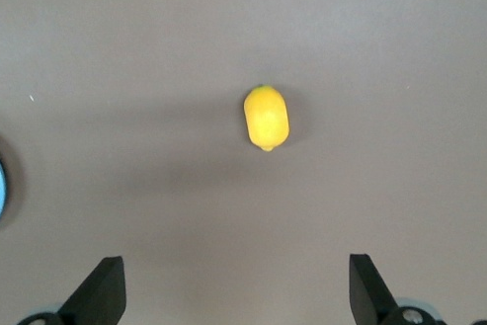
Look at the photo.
Question: the lemon relative to the jaws, all three axes please
A rough figure will do.
Answer: Right by 0.02 metres; up by 0.04 metres; forward by 0.33 metres.

